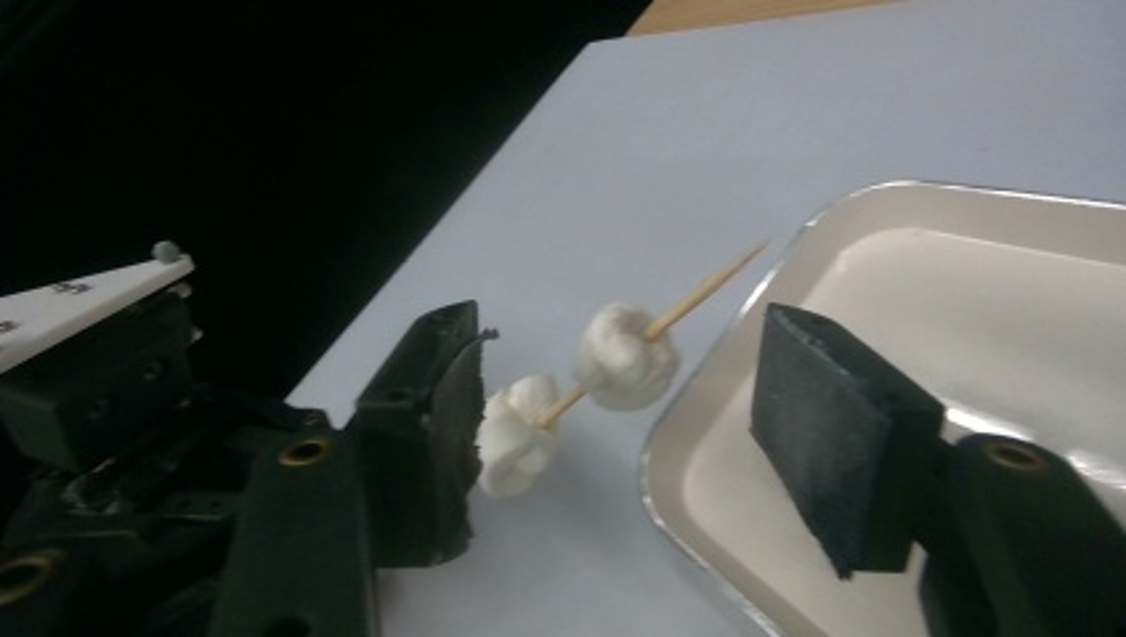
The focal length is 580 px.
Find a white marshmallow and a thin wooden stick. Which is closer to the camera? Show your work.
White marshmallow: pixel (628, 364), depth ≈ 10.7 cm
Thin wooden stick: pixel (548, 418), depth ≈ 12.9 cm
Comparison: 10.7 < 12.9
Answer: white marshmallow
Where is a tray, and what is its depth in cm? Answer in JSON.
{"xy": [967, 274], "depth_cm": 18.9}
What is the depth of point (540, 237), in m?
0.369
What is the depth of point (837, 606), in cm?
15.9
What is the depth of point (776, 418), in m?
0.100
